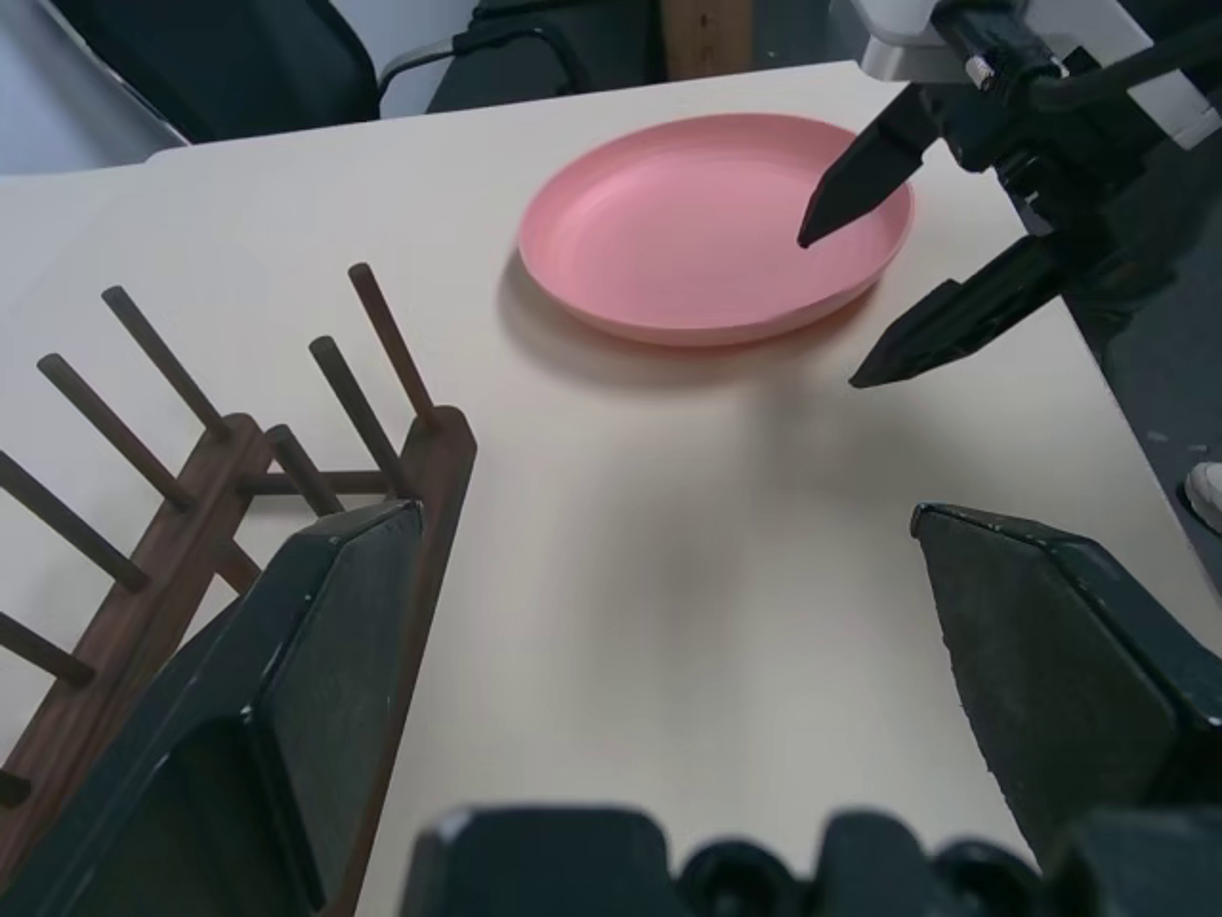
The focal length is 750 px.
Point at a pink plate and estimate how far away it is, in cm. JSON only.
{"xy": [659, 237], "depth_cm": 38.2}
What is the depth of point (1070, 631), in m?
0.072
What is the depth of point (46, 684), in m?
0.265
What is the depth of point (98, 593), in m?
0.290
